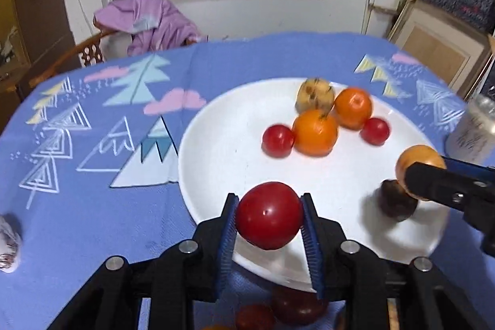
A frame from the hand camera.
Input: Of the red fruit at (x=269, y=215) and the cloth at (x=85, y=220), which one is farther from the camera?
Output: That's the cloth.
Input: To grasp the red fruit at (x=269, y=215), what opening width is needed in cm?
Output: Close to 3.0cm.
